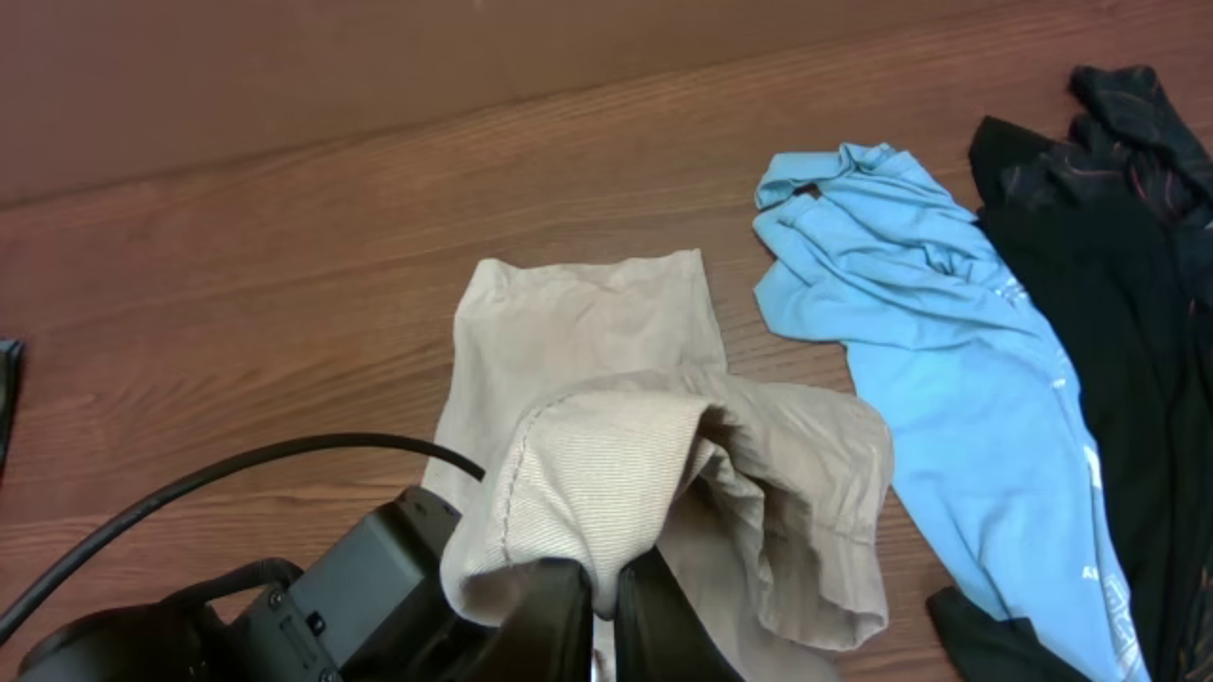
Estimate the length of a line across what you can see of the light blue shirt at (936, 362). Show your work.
Actual size ≈ 41.8 cm
Opposite edges: (785, 154), (1134, 633)
Size in the image = √((1134 − 785)² + (633 − 154)²) = 593 px
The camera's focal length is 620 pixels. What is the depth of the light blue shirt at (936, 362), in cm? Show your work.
Distance from the camera = focal length × actual size ÷ size in the image = 620 × 41.8 ÷ 593 = 43.7 cm
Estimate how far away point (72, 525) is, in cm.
57.4
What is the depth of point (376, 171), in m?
0.649
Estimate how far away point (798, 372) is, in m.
0.500
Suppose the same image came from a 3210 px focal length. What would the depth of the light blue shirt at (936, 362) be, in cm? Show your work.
Distance from the camera = focal length × actual size ÷ size in the image = 3210 × 41.8 ÷ 593 = 226.3 cm
